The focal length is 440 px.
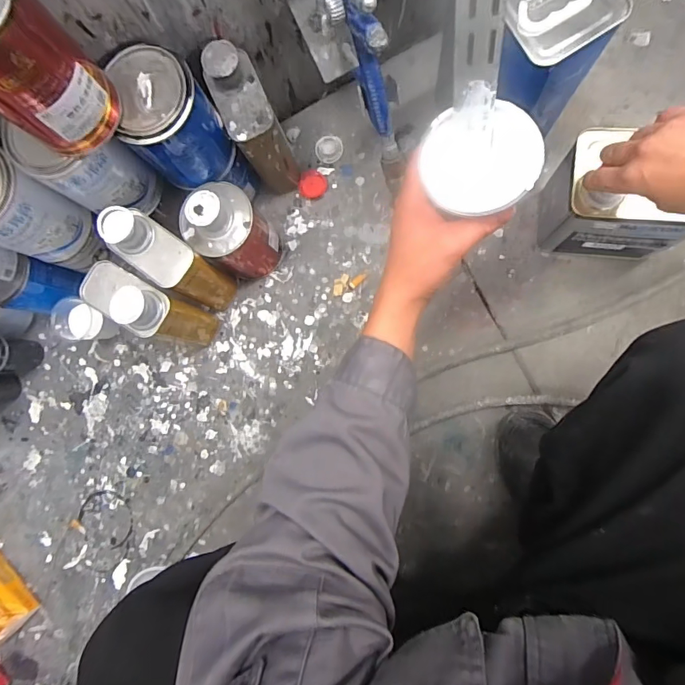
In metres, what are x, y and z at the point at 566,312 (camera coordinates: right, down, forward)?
(0.337, -0.045, 0.664)

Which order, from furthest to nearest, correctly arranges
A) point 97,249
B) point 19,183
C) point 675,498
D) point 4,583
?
point 4,583 → point 97,249 → point 19,183 → point 675,498

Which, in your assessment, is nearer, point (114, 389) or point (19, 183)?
point (19, 183)

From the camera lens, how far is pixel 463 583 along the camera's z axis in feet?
2.14

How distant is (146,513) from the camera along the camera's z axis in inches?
28.58

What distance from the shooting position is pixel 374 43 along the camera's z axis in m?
0.37

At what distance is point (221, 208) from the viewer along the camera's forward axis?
1.861 ft

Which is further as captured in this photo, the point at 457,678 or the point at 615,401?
the point at 615,401

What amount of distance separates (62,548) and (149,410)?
0.28 metres

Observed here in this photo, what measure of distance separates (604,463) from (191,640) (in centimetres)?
30.8

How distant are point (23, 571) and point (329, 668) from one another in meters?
0.74

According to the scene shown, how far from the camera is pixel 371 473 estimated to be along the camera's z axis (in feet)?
1.13

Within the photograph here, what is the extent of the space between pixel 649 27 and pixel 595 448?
29.05 inches

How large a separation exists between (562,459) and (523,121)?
266mm

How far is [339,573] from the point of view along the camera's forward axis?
0.32 meters

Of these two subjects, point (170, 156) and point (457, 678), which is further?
point (170, 156)

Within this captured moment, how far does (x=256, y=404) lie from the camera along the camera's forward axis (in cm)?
71.5

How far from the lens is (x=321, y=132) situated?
732 mm

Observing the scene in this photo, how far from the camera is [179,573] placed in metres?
0.35

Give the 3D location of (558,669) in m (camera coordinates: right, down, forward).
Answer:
(0.128, 0.194, 0.261)

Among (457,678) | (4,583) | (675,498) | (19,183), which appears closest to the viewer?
(457,678)

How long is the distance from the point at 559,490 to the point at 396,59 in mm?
673

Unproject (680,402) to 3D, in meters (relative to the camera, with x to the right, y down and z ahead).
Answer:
(0.204, 0.036, 0.266)
